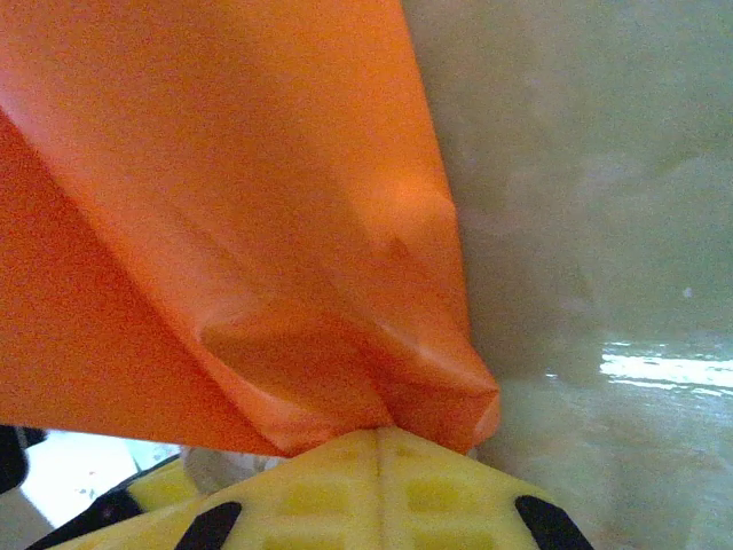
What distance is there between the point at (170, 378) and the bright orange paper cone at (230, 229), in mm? 33
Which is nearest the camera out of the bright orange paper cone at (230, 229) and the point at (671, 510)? bright orange paper cone at (230, 229)
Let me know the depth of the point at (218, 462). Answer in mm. 134
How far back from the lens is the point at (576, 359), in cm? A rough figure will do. 10
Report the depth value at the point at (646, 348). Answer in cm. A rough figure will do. 9
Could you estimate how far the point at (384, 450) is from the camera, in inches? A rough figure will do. 3
